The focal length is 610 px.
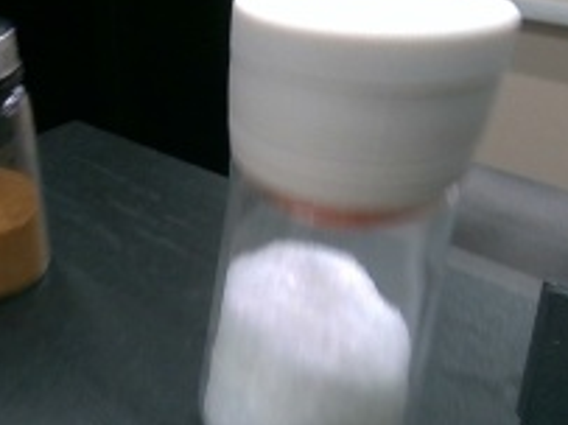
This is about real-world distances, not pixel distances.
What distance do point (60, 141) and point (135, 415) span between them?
0.24 m

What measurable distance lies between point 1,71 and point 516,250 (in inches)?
74.71

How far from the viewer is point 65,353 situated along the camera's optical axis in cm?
22.8

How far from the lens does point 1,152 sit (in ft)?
0.77

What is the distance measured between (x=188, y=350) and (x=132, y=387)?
2.9 cm

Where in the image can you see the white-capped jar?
[337, 239]

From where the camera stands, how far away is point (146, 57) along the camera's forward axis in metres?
1.07

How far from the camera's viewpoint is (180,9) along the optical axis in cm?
110.7

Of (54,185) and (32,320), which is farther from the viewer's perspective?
(54,185)

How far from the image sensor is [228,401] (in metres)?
0.18

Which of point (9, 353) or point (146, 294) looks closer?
point (9, 353)

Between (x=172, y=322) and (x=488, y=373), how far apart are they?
127 mm

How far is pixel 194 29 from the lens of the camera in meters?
1.16

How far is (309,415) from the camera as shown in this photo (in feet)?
0.57

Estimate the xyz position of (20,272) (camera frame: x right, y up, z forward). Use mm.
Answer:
(-115, -26, 250)

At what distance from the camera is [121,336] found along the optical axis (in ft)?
0.79

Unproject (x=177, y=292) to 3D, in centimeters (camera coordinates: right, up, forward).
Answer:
(-4.8, -3.6, 27.0)

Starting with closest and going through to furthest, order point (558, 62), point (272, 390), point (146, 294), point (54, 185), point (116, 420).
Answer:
1. point (272, 390)
2. point (116, 420)
3. point (146, 294)
4. point (54, 185)
5. point (558, 62)
